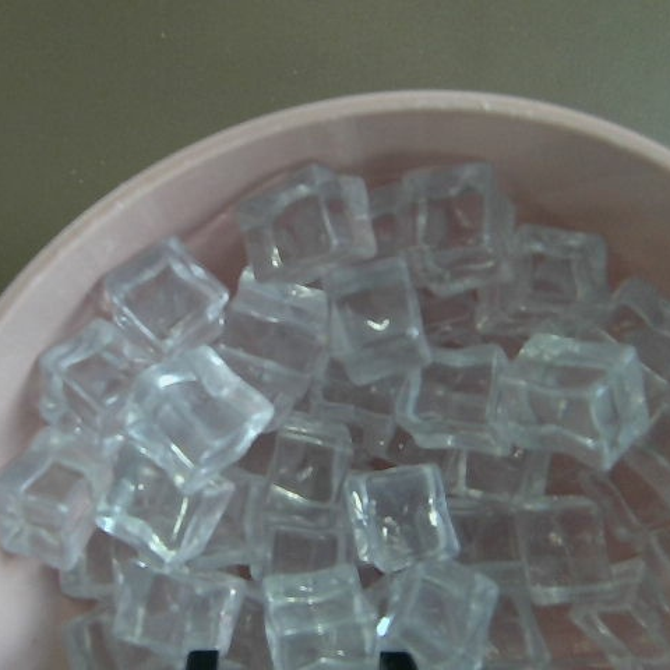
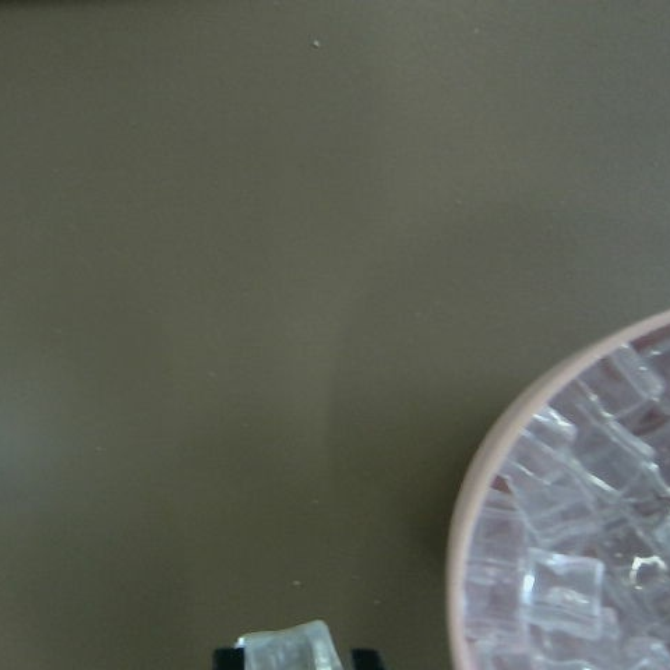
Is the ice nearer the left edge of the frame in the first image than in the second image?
Yes.

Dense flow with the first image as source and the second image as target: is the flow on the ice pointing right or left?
Right.

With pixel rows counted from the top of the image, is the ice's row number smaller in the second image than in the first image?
No.

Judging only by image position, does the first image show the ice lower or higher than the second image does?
Higher.

